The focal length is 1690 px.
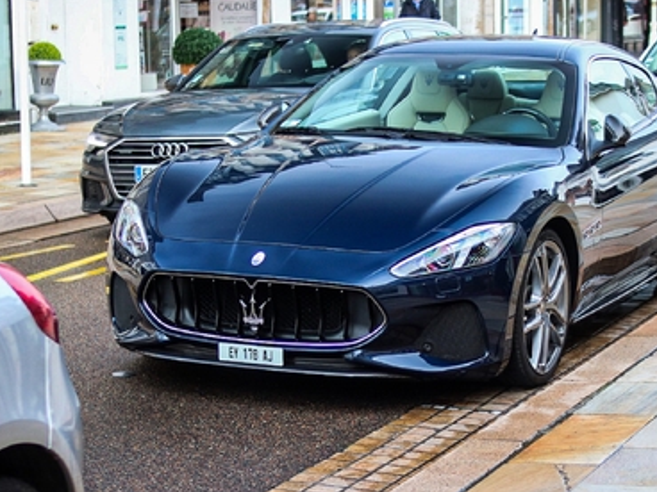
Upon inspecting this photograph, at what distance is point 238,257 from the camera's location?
7.23 m

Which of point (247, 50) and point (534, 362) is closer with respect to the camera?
point (534, 362)

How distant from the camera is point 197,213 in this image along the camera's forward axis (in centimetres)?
760

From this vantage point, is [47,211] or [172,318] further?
[47,211]

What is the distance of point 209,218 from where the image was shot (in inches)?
297

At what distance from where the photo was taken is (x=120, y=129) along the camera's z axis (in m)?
12.5

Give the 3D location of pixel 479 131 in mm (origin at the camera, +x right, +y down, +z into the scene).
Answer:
(760, -580, 8530)

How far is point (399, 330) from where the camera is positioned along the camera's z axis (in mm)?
7094

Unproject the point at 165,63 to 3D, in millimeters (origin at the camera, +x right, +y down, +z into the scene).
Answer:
(-2730, -3059, 28473)

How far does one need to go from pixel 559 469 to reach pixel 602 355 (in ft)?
7.34

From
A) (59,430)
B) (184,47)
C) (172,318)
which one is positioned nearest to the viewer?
(59,430)

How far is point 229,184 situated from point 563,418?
1.93 metres

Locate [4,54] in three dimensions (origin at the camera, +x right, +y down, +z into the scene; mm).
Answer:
(-4296, -2544, 22639)

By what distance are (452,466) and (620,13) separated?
45.2 metres

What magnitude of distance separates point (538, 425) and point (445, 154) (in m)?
1.69

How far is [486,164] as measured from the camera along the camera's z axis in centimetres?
789

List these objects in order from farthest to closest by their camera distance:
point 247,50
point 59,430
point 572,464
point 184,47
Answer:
point 184,47 > point 247,50 > point 572,464 > point 59,430

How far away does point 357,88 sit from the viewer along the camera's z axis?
9.03 meters

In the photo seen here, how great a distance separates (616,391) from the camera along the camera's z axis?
24.3ft

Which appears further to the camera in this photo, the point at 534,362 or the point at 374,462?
the point at 534,362

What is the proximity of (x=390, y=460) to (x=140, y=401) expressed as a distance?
4.87 feet

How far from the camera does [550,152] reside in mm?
8237

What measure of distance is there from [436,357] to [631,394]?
2.89 ft
